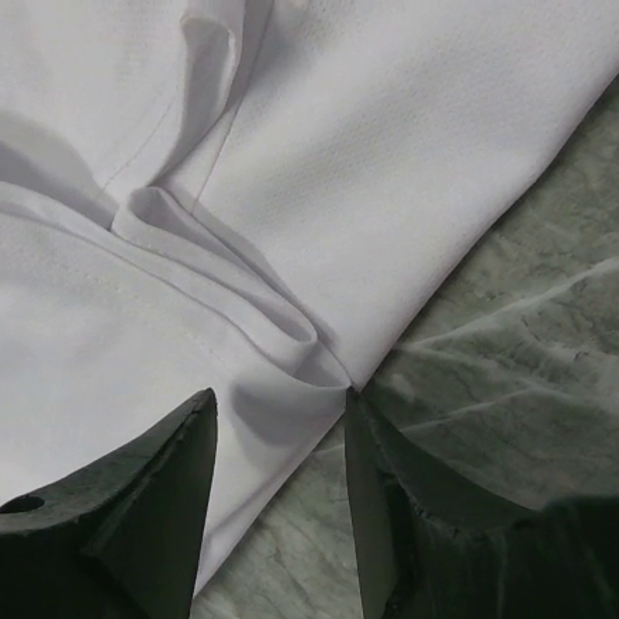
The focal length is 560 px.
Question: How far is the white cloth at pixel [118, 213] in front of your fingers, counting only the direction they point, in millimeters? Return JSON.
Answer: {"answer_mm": 43}

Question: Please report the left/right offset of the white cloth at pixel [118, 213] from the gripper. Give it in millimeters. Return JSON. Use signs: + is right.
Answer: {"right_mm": -45}

